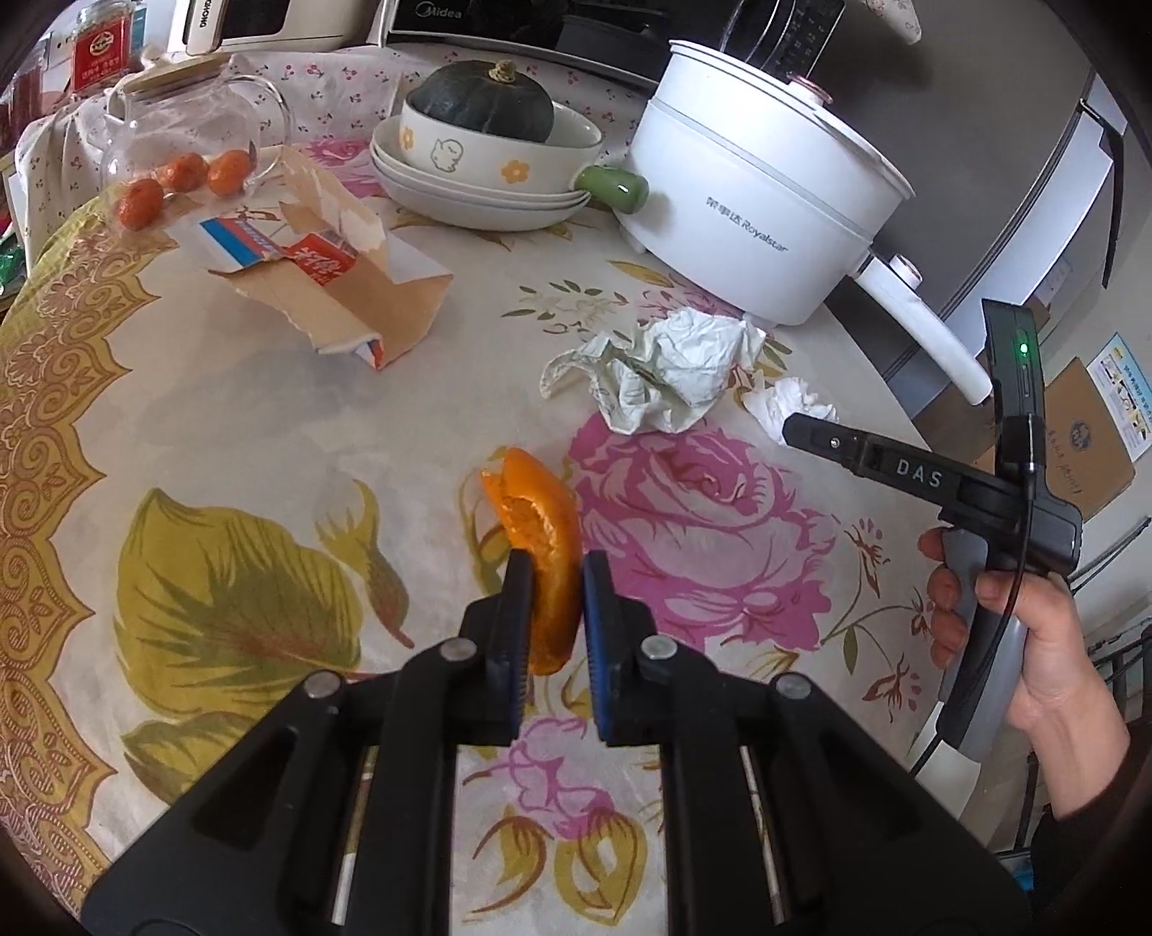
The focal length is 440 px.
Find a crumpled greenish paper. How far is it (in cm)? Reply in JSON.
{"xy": [663, 375], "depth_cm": 18.3}
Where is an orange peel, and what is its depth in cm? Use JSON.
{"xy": [538, 530], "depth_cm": 12.0}
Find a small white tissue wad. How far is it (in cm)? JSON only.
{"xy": [789, 404], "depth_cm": 22.5}
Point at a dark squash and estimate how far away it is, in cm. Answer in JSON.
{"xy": [487, 109], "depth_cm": 21.1}
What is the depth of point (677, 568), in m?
0.176
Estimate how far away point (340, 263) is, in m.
0.218
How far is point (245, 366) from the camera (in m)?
0.165
